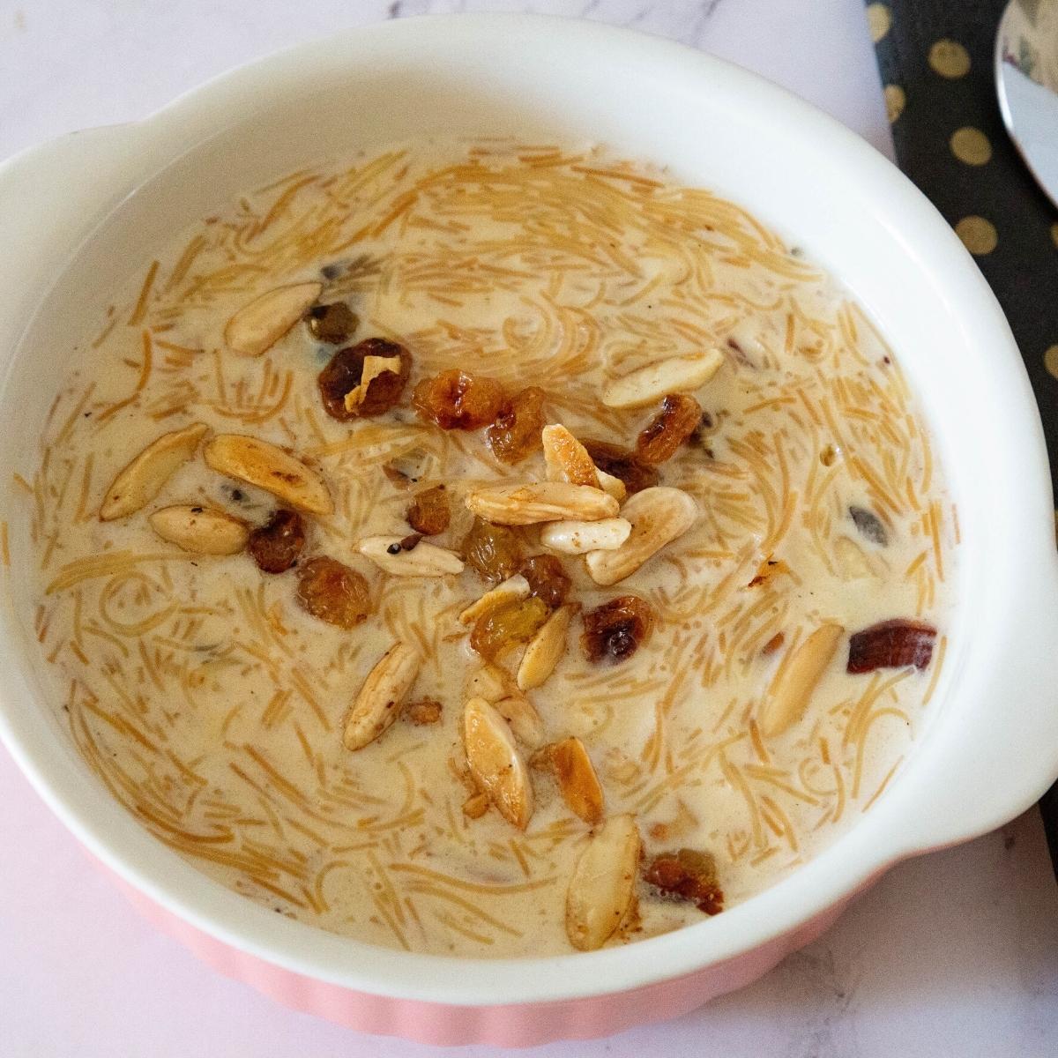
<question>From end to end, how long is the blanched almond slice @ (541, 503)? Answer in a sentence.</question>
<answer>The actual length of the blanched almond slice @ (541, 503) is close to 21 mm.</answer>
<question>What's the plump raisin @ (353, 374)'s width? Answer in a sentence.</question>
<answer>The true width of the plump raisin @ (353, 374) is 10 mm.</answer>
<question>What is the depth value of the plump raisin @ (353, 374)? Answer in a sentence.</question>
<answer>The distance between the camera and the plump raisin @ (353, 374) comes out to 316 mm.</answer>
<question>Estimate the distance that separates the blanched almond slice @ (541, 503) and the plump raisin @ (353, 374). Answer in a sentence.</question>
<answer>Between the blanched almond slice @ (541, 503) and the plump raisin @ (353, 374), the distance is 35 mm.</answer>
